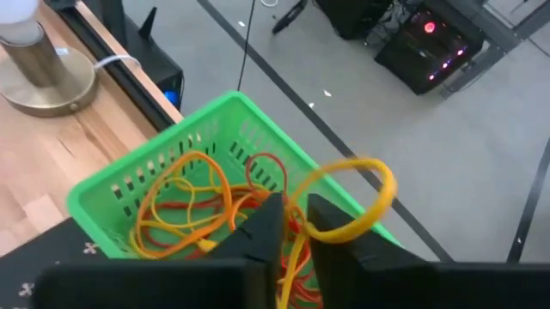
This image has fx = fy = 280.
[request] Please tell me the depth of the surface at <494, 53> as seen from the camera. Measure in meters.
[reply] approx. 2.02 m
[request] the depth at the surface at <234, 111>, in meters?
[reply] approx. 0.18 m
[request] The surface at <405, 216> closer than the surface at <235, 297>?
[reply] no
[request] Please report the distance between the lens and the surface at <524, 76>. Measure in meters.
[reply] approx. 2.78 m
